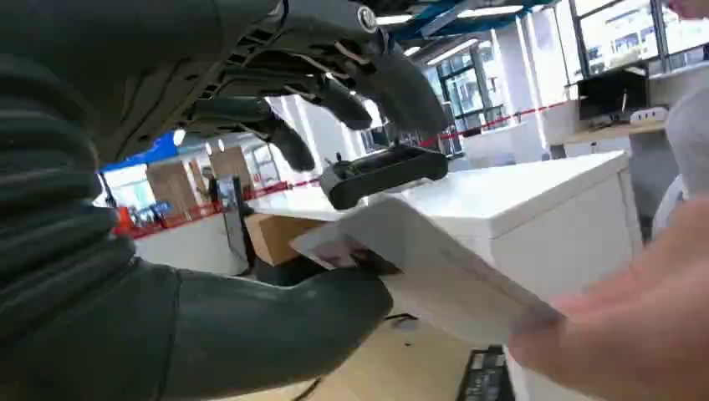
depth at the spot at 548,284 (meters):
0.31
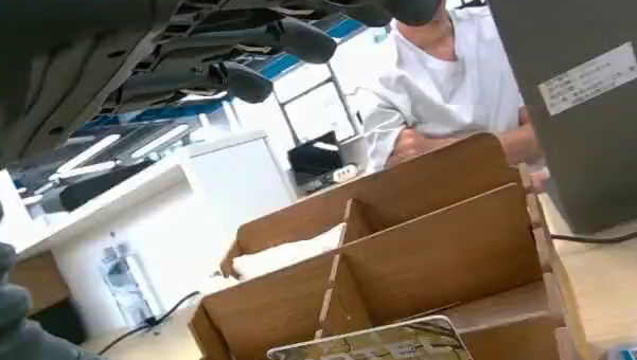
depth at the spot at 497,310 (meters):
0.22
